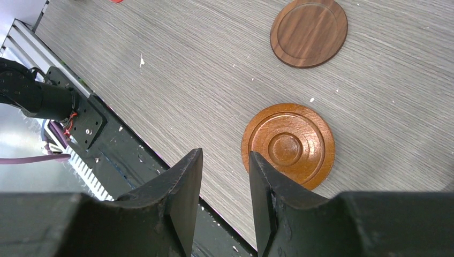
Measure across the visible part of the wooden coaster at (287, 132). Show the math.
Real size ~ 10.7 cm
Edge pixels: (245, 130), (334, 155)
Size in the image = sqrt((334 - 245)**2 + (155 - 130)**2) = 92 px
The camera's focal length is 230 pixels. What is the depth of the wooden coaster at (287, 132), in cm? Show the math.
Depth = focal length * real size / size in the image = 230 * 10.7 / 92 = 26.8 cm
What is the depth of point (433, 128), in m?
0.230
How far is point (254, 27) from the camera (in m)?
0.312
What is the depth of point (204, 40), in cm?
34.1
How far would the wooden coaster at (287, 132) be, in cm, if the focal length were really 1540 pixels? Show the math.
Depth = focal length * real size / size in the image = 1540 * 10.7 / 92 = 179.1 cm
